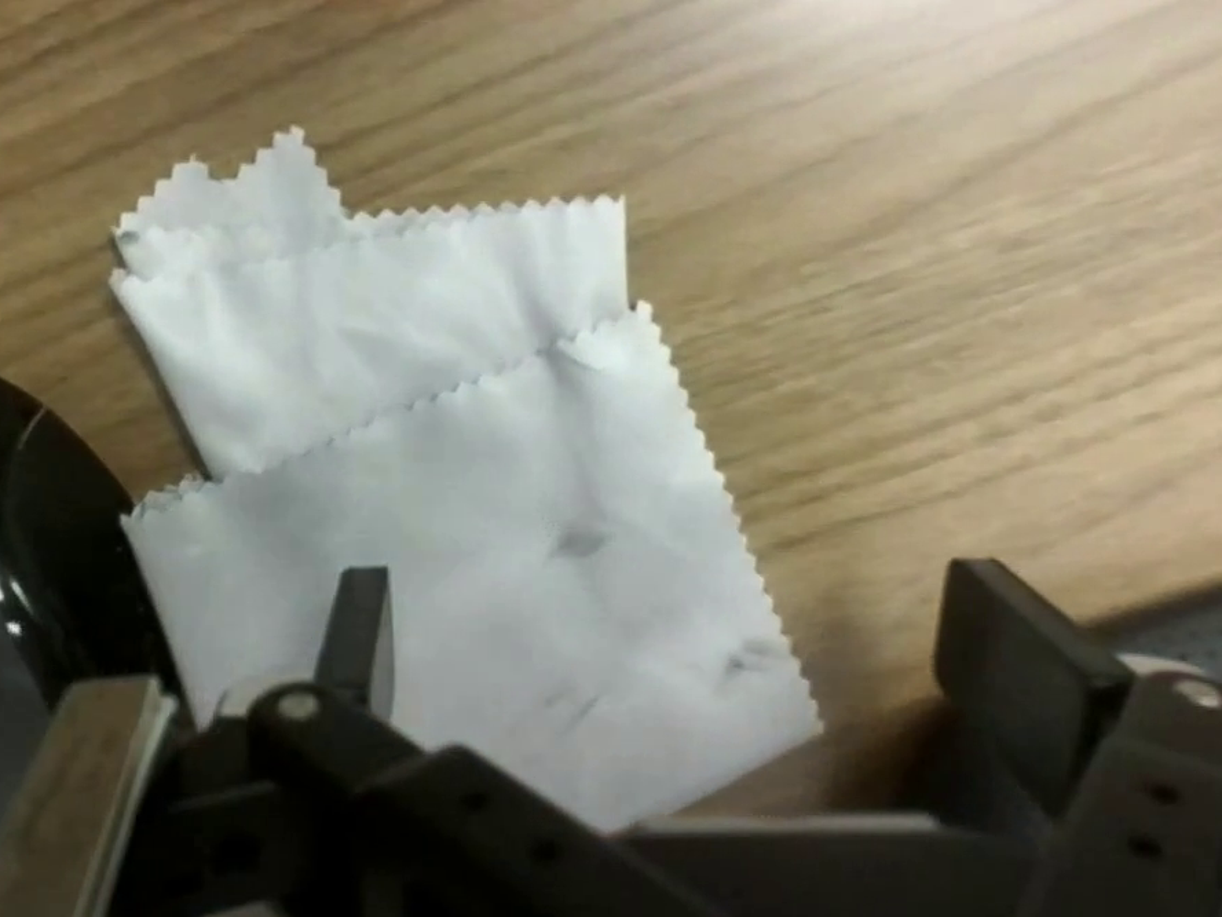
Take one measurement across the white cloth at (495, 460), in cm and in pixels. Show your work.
Physical span ≈ 10.7 cm
Endpoints: (152, 594), (683, 388)
Apparent span = √((683 - 152)² + (594 - 388)²) = 570 px
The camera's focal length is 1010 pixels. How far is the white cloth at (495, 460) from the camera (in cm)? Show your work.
Distance = focal length × physical span / apparent span = 1010 × 10.7 / 570 = 19.0 cm
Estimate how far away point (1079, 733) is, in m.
0.125
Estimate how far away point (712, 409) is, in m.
0.193
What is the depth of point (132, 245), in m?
0.186
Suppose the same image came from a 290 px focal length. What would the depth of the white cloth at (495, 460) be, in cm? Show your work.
Distance = focal length × physical span / apparent span = 290 × 10.7 / 570 = 5.4 cm
